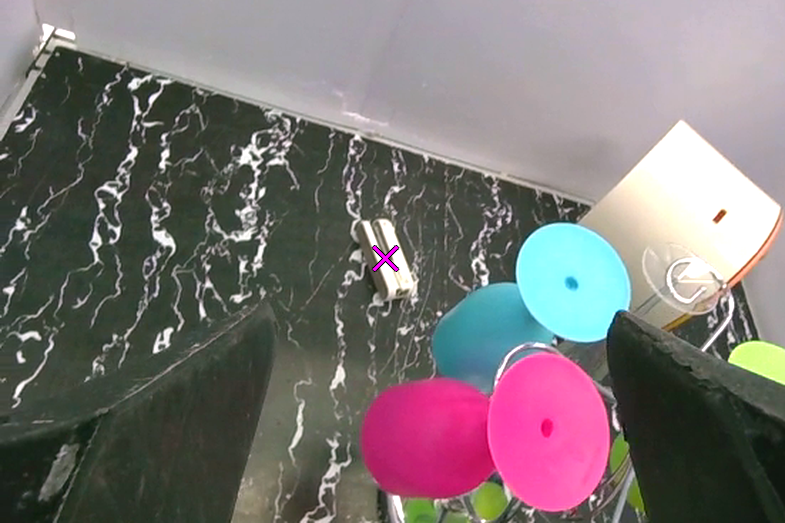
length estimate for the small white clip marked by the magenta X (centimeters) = 10.3
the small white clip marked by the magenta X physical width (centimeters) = 4.4
